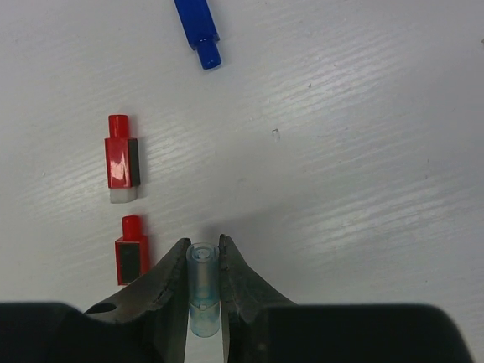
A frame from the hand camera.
Along the gripper's pointing direction, the blue pen lies ahead of the fingertips by 63 millimeters.
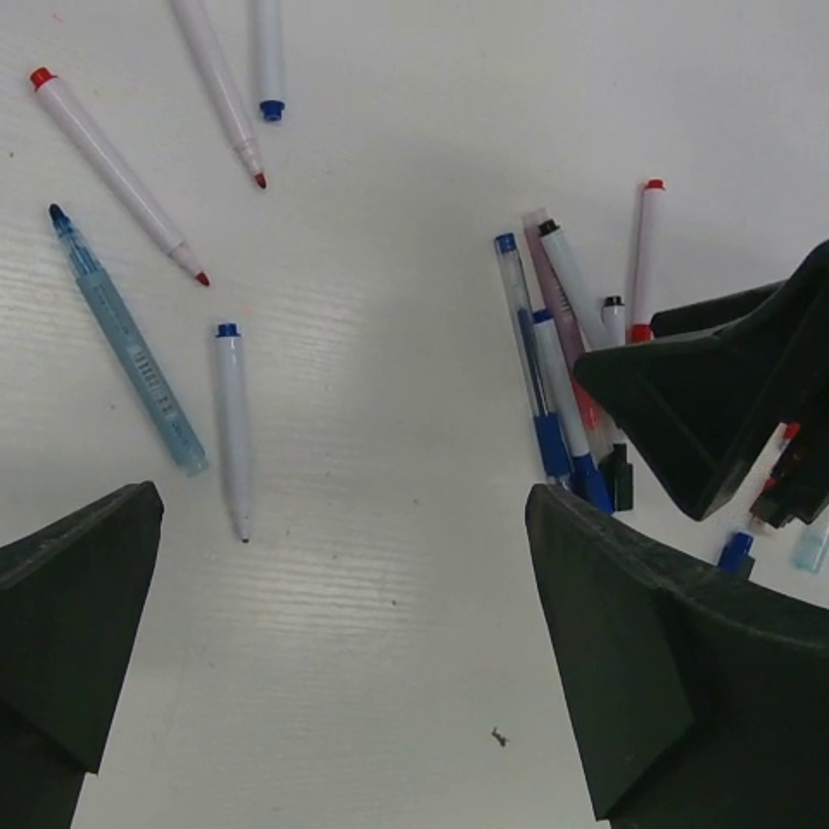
Along the gripper's pointing direction, the light blue pen located at column 94, row 280 lies ahead of the fingertips by 104 millimeters.
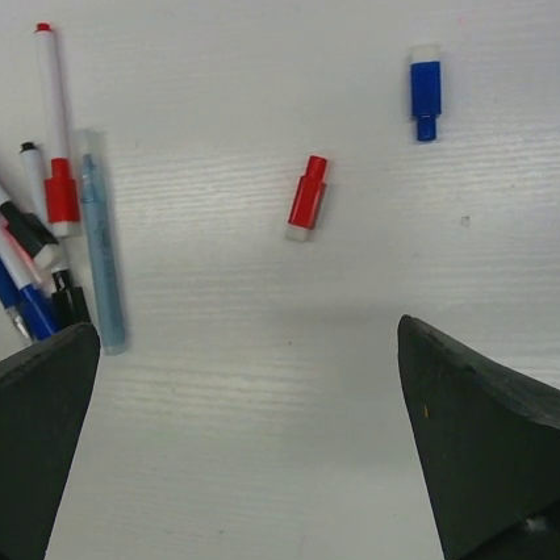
Along the gripper's pointing direction, the red pen cap located at column 309, row 189 lies ahead of the fingertips by 98 millimeters.
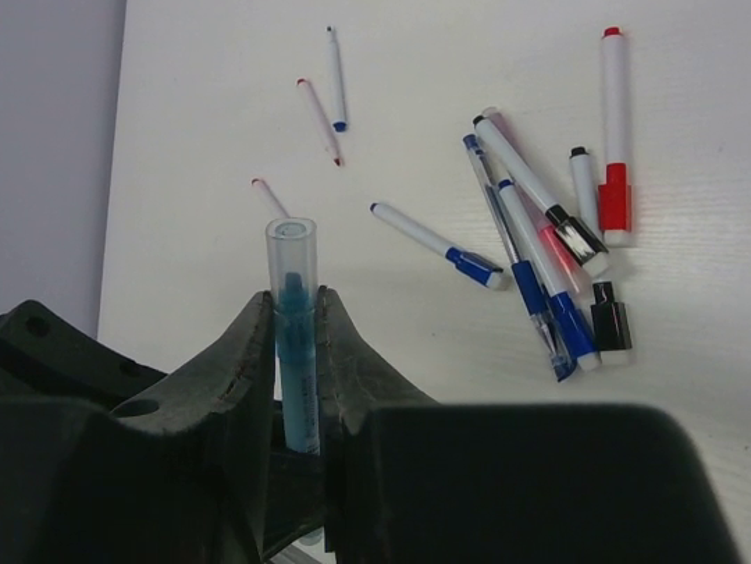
Along the gripper's pointing direction, the blue pen located at column 523, row 270 lies ahead of the fingertips by 93 millimeters.
